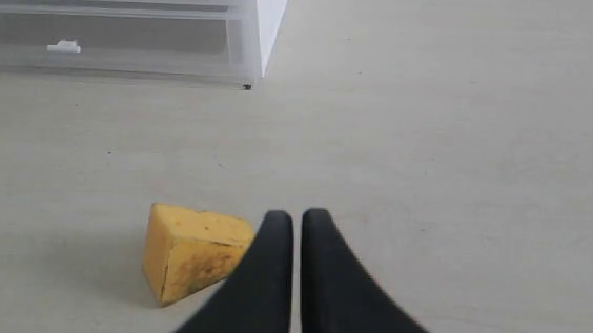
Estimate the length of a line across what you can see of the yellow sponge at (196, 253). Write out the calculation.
Real size ≈ 4.7 cm
Edges: (189, 295), (204, 211)
Size in the image = √((204 − 189)² + (295 − 211)²) = 85 px
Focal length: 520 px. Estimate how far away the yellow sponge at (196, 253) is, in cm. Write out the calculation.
Depth = focal length × real size ÷ size in the image = 520 × 4.7 ÷ 85 = 28.8 cm
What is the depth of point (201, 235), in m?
0.288
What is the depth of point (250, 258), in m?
0.093
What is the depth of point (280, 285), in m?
0.084
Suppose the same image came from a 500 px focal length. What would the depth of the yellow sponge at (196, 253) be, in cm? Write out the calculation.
Depth = focal length × real size ÷ size in the image = 500 × 4.7 ÷ 85 = 27.6 cm
